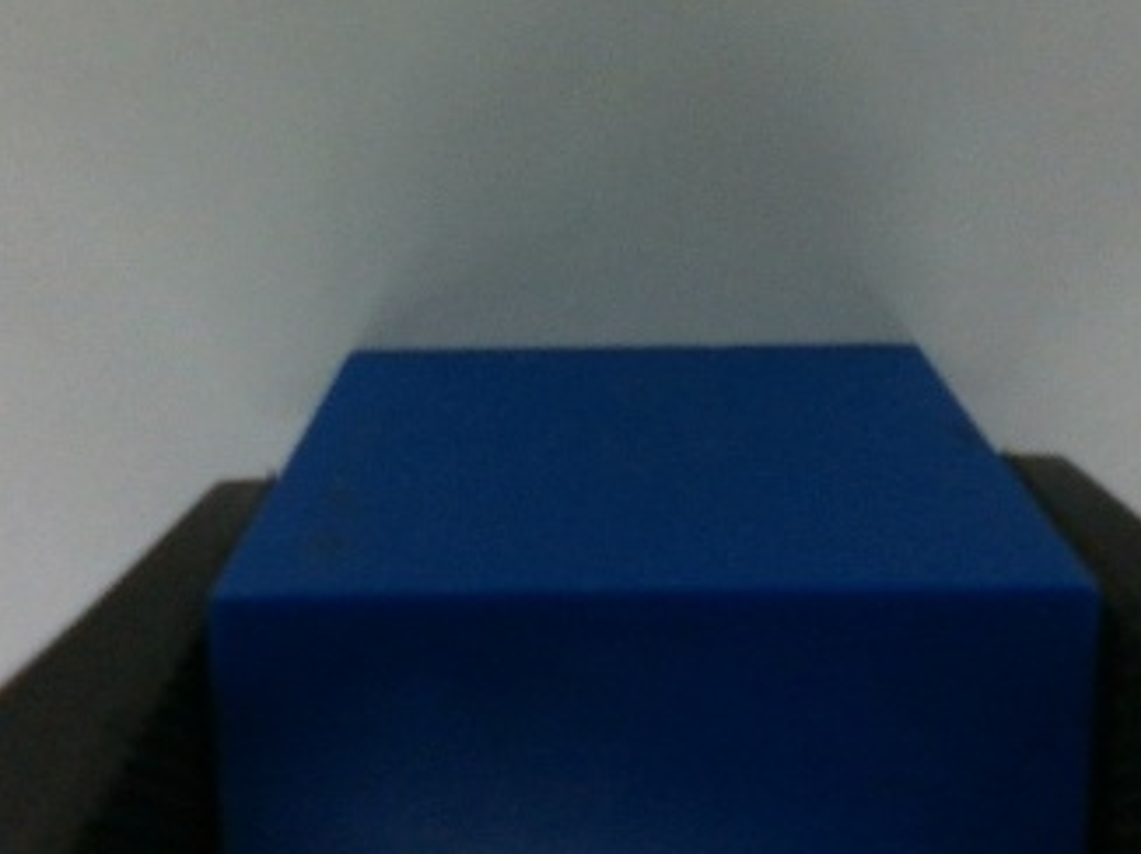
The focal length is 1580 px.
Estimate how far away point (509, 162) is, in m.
0.135
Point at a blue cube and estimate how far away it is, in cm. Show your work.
Pixel: (652, 610)
Endpoints: (215, 596), (1097, 596)
Span in the image = 1097 - 215 = 882 px
Actual span ≈ 5.4 cm
Distance = focal length × actual span / span in the image = 1580 × 5.4 / 882 = 9.7 cm
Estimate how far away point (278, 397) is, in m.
0.139
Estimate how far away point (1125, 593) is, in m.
0.101
